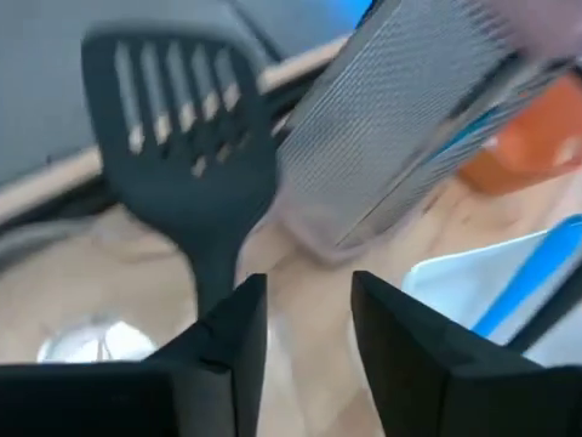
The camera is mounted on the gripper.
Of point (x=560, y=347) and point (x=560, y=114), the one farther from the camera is point (x=560, y=114).
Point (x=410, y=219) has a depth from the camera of 35.7 centimetres.
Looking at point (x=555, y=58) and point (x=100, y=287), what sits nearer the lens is point (x=555, y=58).
